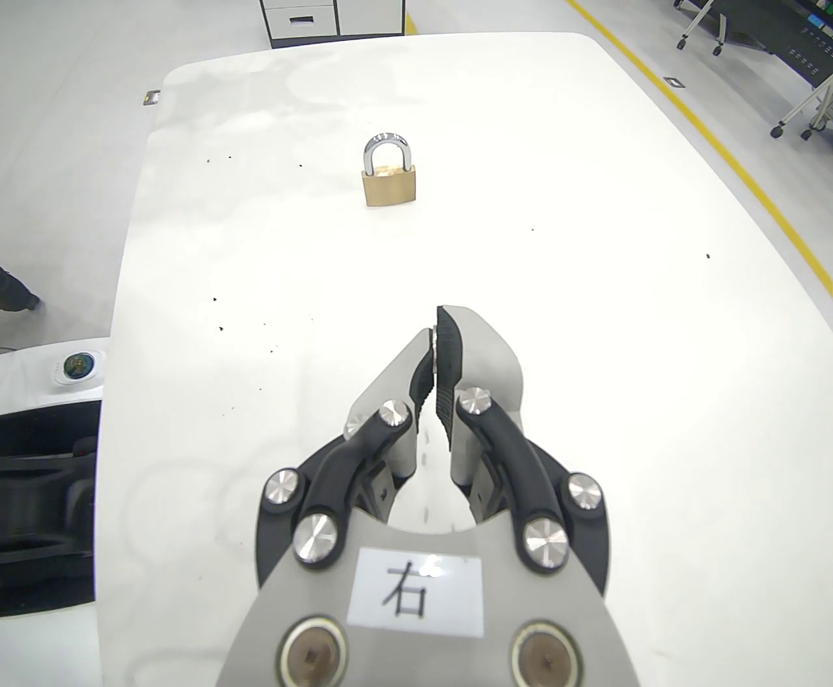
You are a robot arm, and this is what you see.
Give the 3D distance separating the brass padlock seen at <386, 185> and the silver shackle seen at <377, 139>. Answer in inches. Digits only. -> 1.3
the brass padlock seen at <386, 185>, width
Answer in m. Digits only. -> 0.042
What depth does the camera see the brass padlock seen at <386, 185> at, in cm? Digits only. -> 25.8
